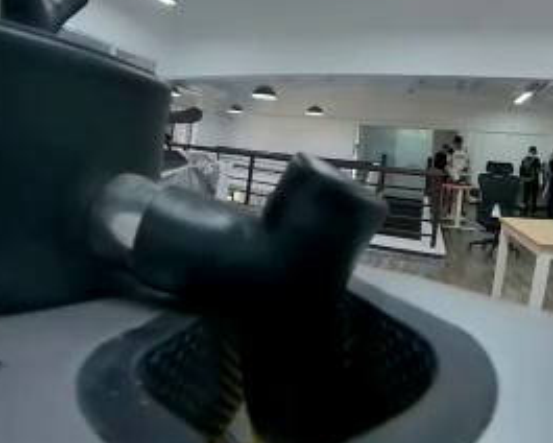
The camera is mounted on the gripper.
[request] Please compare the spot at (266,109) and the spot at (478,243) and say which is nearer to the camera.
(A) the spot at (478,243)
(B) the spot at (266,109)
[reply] (A) the spot at (478,243)
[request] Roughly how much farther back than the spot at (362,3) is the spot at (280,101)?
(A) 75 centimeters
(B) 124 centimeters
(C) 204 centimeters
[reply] (C) 204 centimeters
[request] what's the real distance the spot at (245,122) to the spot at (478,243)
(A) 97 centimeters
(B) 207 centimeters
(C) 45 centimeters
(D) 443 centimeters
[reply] (D) 443 centimeters
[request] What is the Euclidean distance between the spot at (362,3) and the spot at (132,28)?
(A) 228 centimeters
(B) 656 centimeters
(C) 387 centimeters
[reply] (C) 387 centimeters
